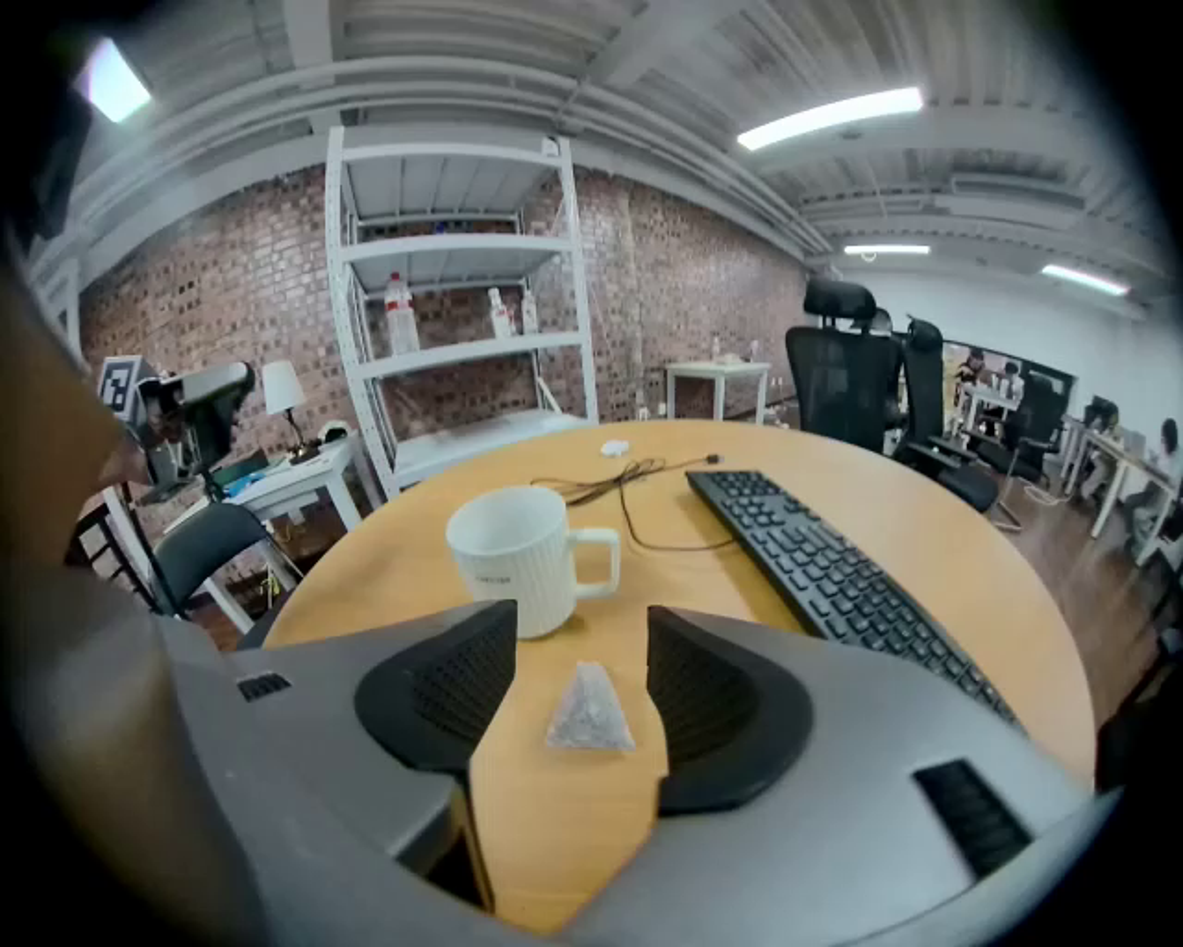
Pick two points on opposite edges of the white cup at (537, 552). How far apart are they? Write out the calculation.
Actual size: about 11.1 cm
Edges: (499, 491), (573, 610)
Size in pixels = sqrt((573 - 499)^2 + (610 - 491)^2) = 140 px
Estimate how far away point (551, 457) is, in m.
0.56
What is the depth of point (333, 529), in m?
1.29
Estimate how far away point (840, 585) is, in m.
0.17
